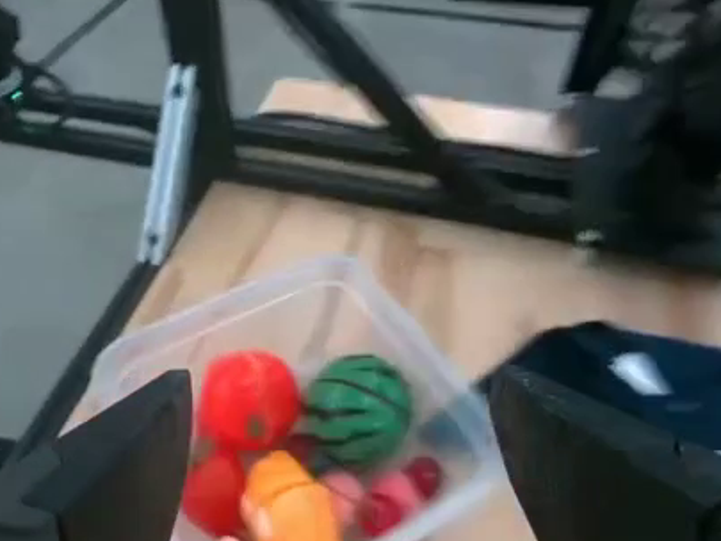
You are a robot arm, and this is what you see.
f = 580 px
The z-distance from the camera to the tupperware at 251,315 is 34.3cm.
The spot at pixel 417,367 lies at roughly 32.0cm from the camera.
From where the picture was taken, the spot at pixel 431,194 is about 48.8cm away.
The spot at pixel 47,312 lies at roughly 137.3cm from the camera.
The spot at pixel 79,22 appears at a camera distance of 237.0cm.
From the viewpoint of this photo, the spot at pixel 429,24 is 236.9cm away.
